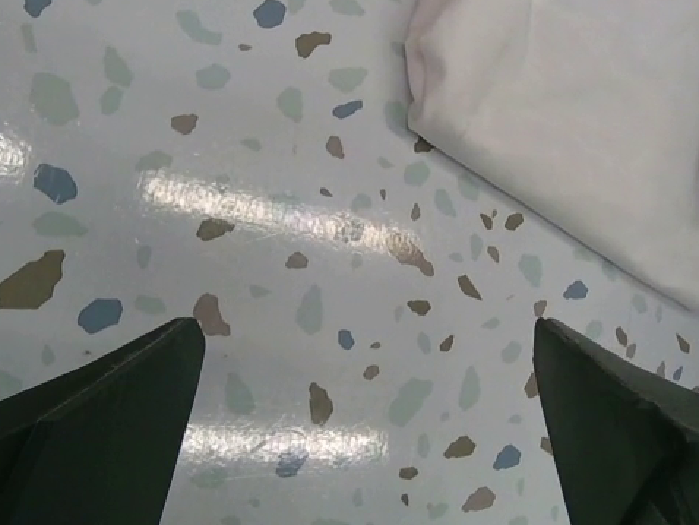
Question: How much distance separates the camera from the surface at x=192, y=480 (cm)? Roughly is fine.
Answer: The camera depth at the surface at x=192, y=480 is 24 centimetres.

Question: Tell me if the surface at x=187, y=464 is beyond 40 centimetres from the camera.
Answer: No.

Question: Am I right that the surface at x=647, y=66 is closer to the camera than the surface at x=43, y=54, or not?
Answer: No.

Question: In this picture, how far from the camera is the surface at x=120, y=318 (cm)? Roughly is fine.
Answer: The surface at x=120, y=318 is at a depth of 23 centimetres.

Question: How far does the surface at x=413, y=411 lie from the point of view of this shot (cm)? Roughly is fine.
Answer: Relative to the camera, the surface at x=413, y=411 sits at a depth of 28 centimetres.

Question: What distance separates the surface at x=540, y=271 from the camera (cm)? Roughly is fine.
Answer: From the lens, the surface at x=540, y=271 is about 31 centimetres away.

